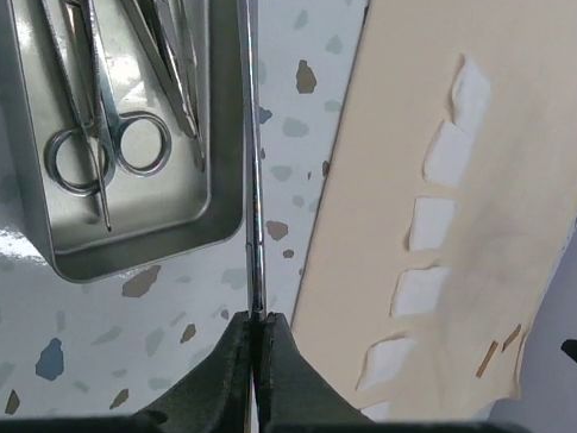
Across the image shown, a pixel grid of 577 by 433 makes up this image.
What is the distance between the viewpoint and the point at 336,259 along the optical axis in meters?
0.328

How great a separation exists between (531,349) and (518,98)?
572 mm

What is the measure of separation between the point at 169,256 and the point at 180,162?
4.8 cm

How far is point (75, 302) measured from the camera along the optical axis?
0.205 meters

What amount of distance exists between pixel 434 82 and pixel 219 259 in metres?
0.208

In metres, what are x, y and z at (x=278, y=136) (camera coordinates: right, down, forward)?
(-0.005, -0.044, 0.258)

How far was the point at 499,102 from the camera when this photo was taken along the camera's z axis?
1.399 ft

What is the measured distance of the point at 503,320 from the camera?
0.667m

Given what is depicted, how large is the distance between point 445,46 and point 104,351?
0.300 meters

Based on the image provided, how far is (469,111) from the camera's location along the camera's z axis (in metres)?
0.391

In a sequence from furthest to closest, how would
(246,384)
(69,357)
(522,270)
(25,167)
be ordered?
(522,270), (69,357), (25,167), (246,384)

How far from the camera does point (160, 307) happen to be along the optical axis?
0.782 feet

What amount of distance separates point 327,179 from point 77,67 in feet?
0.529

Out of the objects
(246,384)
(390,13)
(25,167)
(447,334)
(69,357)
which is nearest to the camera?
(246,384)

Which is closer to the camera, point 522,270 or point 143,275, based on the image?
point 143,275

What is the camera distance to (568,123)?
57.4 centimetres

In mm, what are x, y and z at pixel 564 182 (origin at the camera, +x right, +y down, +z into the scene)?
(387, -47, 648)

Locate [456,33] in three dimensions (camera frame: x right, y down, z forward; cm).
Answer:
(12.2, -13.3, 34.3)

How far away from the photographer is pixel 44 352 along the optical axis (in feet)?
0.661

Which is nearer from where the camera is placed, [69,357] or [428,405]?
[69,357]

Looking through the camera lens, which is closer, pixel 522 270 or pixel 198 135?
pixel 198 135

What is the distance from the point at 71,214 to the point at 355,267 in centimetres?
21.3

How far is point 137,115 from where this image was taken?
0.198m
